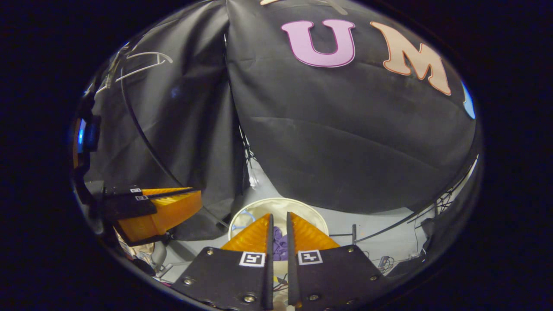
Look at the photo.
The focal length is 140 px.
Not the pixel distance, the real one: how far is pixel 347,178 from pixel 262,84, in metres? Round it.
0.62m
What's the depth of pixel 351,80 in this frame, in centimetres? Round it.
36cm
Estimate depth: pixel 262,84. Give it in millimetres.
518mm
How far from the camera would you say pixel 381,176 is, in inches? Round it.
19in
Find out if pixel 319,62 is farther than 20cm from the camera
Yes
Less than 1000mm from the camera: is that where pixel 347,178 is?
Yes
